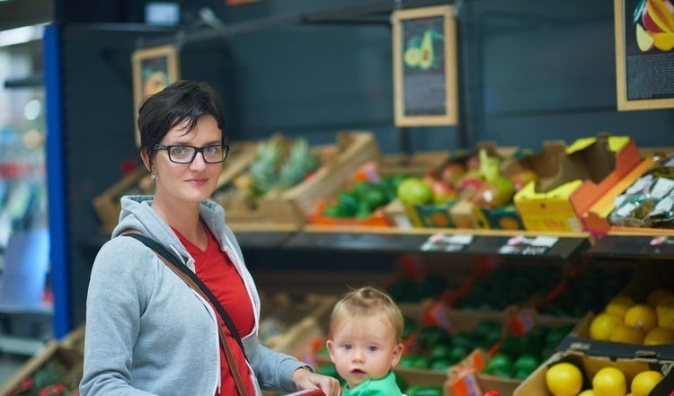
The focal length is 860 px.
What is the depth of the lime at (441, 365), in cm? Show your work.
Opposite edges: (430, 365), (452, 365)
Actual size ≈ 10.1 cm
Apparent size = 452 - 430 = 22 px
Distance = focal length * actual size / apparent size = 860 * 10.1 / 22 = 394.8 cm
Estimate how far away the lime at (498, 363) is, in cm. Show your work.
Opposite edges: (483, 370), (512, 370)
Actual size ≈ 12.4 cm
Apparent size = 512 - 483 = 29 px
Distance = focal length * actual size / apparent size = 860 * 12.4 / 29 = 367.7 cm
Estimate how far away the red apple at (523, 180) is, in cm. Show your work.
Opposite edges: (514, 187), (536, 174)
Actual size ≈ 12.0 cm
Apparent size = sqrt((536 - 514)^2 + (187 - 174)^2) = 26 px
Distance = focal length * actual size / apparent size = 860 * 12.0 / 26 = 396.9 cm
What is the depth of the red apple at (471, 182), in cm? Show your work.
Opposite edges: (478, 172), (459, 197)
Actual size ≈ 15.4 cm
Apparent size = sqrt((478 - 459)^2 + (197 - 172)^2) = 31 px
Distance = focal length * actual size / apparent size = 860 * 15.4 / 31 = 427.2 cm
